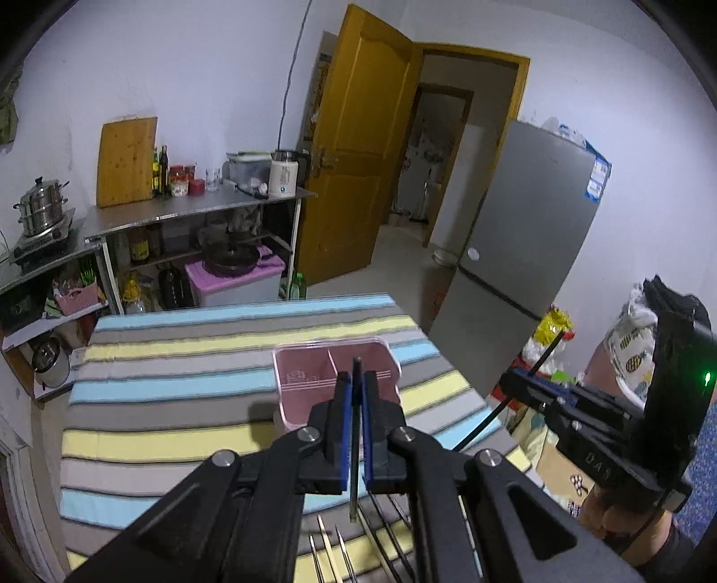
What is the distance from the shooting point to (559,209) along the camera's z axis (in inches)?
33.24

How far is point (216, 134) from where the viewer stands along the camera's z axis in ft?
3.886

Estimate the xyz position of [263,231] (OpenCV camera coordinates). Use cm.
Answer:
(-59.2, -49.8, 167.3)

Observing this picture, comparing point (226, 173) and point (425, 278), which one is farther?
point (425, 278)

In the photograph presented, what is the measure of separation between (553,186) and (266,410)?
1230 millimetres

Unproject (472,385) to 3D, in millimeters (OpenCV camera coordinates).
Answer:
(660, 429, 1400)

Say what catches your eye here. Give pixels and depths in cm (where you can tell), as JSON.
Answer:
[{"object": "dark chopstick", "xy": [356, 430]}, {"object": "pink divided box", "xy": [331, 381]}, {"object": "striped cloth", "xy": [179, 390], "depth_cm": 36.6}]

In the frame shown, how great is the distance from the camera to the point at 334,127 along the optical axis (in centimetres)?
135.4

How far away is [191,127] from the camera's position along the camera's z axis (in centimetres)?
104.9

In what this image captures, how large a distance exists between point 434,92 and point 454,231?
1770 mm

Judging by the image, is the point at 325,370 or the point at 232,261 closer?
the point at 325,370

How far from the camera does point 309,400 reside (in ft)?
1.034

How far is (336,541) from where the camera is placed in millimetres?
249

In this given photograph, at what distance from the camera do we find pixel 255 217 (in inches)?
60.73

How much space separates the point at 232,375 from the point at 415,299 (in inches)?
75.05

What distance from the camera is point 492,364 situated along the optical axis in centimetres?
128.7

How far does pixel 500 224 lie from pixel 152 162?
169.7 centimetres

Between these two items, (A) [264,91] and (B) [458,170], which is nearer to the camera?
(A) [264,91]
